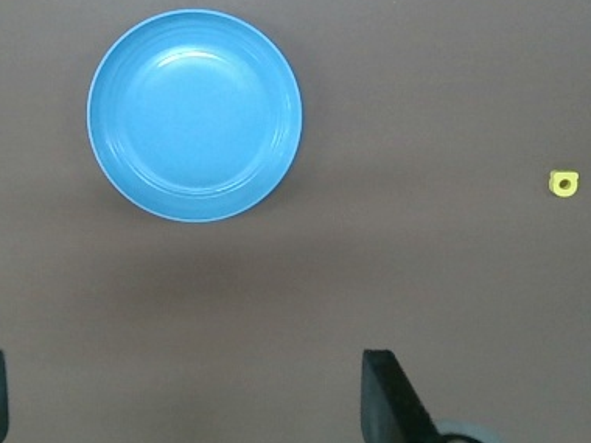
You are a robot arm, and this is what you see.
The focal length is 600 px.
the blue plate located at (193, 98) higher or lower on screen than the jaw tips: higher
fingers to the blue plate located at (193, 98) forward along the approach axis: 413 millimetres
